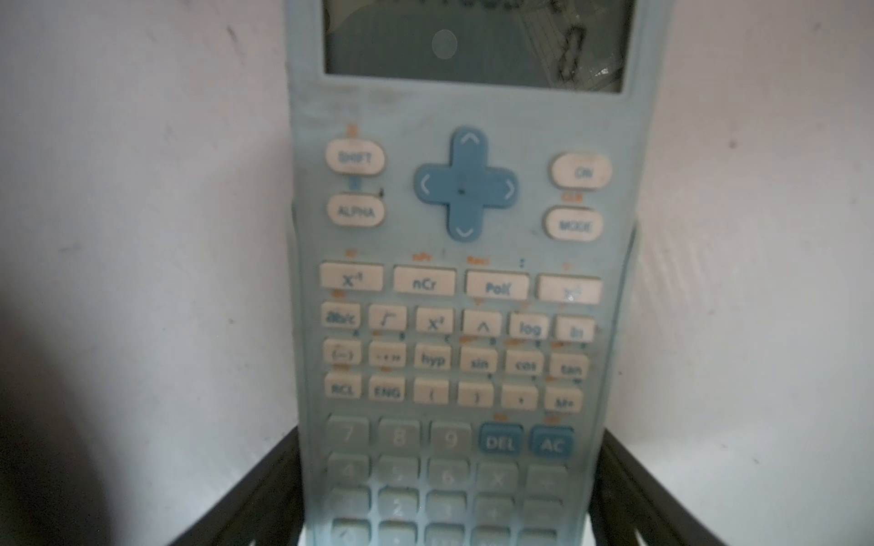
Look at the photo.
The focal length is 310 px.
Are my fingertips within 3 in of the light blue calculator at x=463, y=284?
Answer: Yes
